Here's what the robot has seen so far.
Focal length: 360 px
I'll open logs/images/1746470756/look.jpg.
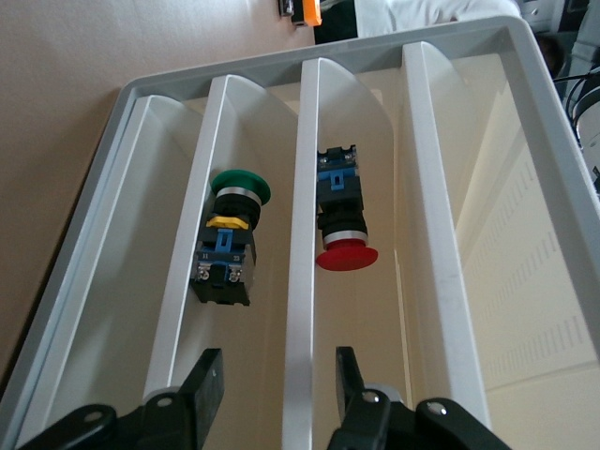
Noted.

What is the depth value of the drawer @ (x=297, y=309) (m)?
0.163 meters
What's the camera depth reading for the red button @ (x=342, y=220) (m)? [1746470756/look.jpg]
0.225 meters
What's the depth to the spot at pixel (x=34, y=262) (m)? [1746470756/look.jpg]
0.203 meters
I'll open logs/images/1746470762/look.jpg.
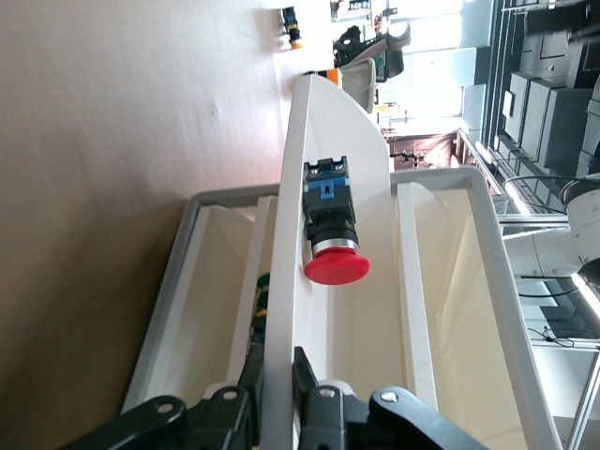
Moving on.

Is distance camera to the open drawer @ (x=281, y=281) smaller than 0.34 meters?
yes
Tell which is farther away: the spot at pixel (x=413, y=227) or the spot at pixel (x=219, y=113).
the spot at pixel (x=219, y=113)
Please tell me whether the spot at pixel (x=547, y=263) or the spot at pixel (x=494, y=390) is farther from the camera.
the spot at pixel (x=547, y=263)
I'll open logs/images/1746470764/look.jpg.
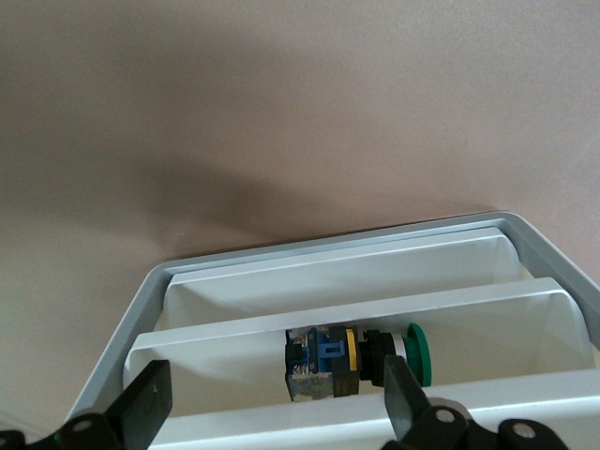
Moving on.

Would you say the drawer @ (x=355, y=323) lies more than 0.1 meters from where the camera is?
yes
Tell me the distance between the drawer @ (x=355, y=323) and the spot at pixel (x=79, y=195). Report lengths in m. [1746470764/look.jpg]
0.219 meters
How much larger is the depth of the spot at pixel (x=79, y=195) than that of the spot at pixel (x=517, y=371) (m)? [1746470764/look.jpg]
0.045 meters
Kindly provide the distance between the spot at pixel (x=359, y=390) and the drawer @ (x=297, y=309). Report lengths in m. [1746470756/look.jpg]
0.051 meters
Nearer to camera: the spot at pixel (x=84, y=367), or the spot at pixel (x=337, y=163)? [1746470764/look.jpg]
the spot at pixel (x=337, y=163)
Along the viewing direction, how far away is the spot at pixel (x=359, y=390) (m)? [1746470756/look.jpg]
0.121 meters
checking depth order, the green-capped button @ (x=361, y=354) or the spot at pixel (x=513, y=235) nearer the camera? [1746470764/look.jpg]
the green-capped button @ (x=361, y=354)
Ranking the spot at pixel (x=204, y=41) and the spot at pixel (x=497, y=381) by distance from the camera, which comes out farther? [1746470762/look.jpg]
the spot at pixel (x=204, y=41)
